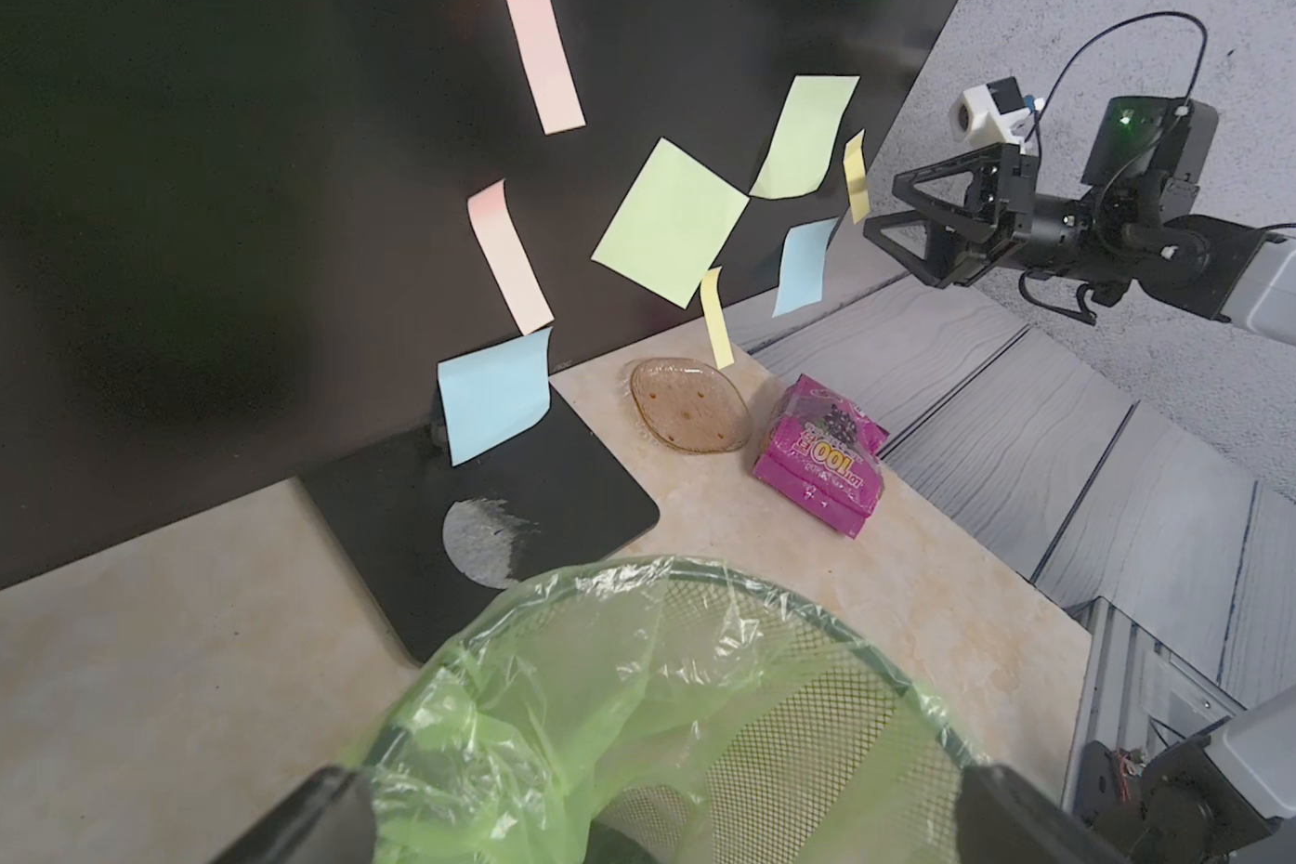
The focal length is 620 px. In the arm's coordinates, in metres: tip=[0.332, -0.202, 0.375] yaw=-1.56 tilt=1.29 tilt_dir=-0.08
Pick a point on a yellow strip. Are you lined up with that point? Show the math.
Yellow strip: pixel (712, 300)
Spot straight below the gripper: below the picture
Gap right in the picture ~ 0.109 m
Gap up in the picture ~ 0.359 m
Picture right, in the arm's axes = (cos(yaw), sin(yaw)) = (cos(-1.56), sin(-1.56)) = (0.011, -1.000)
Picture up, in the arm's axes = (-sin(yaw), cos(yaw)) = (1.000, 0.011)
Move = gap right * picture right + gap up * picture up = 0.109 * (0.011, -1.000) + 0.359 * (1.000, 0.011) = (0.360, -0.105) m
Goal = tip + move = (0.332, -0.202) + (0.360, -0.105) = (0.692, -0.307) m
Distance to move = sqrt(0.360**2 + (-0.105)**2) = 0.375 m
Lined up (within 0.02 m)? 0.375 >= 0.02, so no
